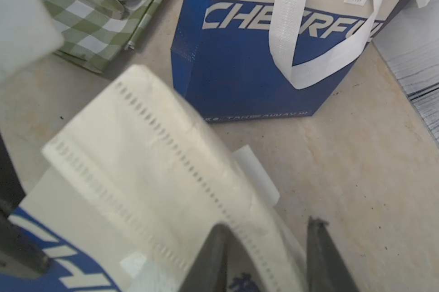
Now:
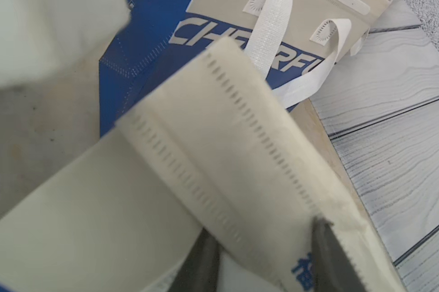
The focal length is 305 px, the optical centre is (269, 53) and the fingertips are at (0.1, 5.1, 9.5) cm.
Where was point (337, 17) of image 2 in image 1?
out of view
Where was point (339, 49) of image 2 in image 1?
[376, 8]
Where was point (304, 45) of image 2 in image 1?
[339, 8]
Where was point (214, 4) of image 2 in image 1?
out of view
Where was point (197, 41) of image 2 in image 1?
[228, 23]
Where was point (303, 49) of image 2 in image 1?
[340, 12]
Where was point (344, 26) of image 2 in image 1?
out of view
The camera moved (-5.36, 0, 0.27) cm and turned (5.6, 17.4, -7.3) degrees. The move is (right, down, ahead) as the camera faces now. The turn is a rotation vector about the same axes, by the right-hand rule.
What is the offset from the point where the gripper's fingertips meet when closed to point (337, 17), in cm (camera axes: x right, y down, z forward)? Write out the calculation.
Same point in image 1: out of view, so can't triangulate
Depth by eye ≈ 29.0 cm
Right of the camera ≈ 6.5 cm
Down from the camera ≈ -3.2 cm
Offset = (right, down, depth) - fingertips = (6.5, -3.2, 29.0) - (0.1, 5.1, 9.5) = (6.4, -8.3, 19.5) cm
Is that point where the fingertips would close? no
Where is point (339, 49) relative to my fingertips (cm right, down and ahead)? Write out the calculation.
Same point in image 1: (376, 8)
Lens distortion: small
Without the rotation = (376, 8) rotated by (-5.6, -17.4, 7.3) degrees = (282, 47)
Shift in x = 282 - 339 = -57 px
Pixels from centre = 282 - 269 = 13 px
Depth = (focal length · move right - pixels from centre · move ahead) / shift = (305 · (-5.36) - 13 · 0.27) / (-57) = (-1634.8 - 3.51) / (-57) = -1638.31 / (-57) = 28.7 cm
Right of the camera = (x - centre x) · depth / focal length = (339 - 269) · 28.7 / 305 = 6.6 cm
Down from the camera = (y - centre y) · depth / focal length = (49 - 53) · 28.7 / 305 = -0.4 cm
Offset = (right, down, depth) - fingertips = (6.6, -0.4, 28.7) - (0.1, 5.1, 9.5) = (6.5, -5.5, 19.2) cm
Is that point where the fingertips would close? no
